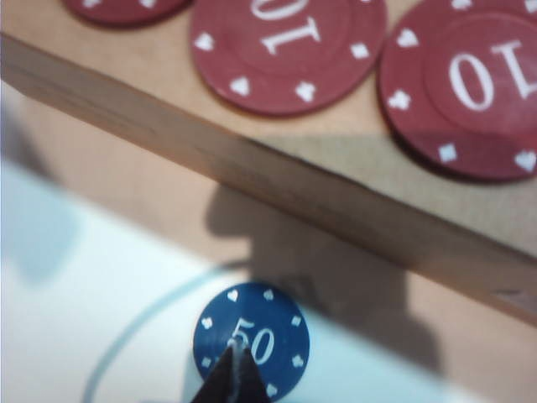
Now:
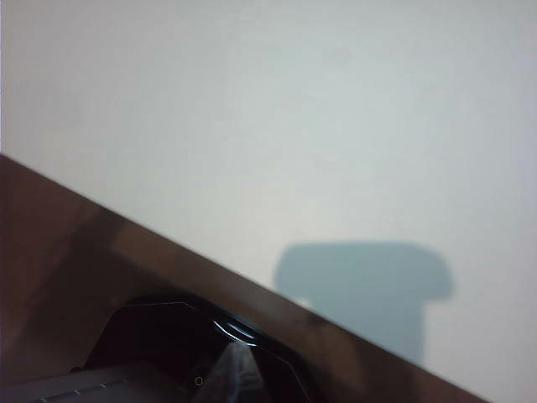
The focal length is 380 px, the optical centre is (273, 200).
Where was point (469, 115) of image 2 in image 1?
out of view
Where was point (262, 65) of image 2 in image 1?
out of view
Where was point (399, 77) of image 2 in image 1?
out of view
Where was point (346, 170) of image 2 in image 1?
out of view
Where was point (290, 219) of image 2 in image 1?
out of view
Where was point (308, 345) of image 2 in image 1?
out of view
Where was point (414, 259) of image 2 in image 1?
out of view
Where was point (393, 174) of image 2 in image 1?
out of view
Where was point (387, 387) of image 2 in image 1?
out of view
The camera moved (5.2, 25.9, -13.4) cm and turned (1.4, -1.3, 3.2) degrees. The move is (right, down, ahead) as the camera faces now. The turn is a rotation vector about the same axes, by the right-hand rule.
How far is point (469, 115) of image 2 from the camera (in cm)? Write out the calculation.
In image 1: out of view, so can't triangulate
Depth by eye ≈ 20.4 cm
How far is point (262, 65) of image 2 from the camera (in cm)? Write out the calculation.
In image 1: out of view, so can't triangulate
Depth by eye ≈ 22.9 cm
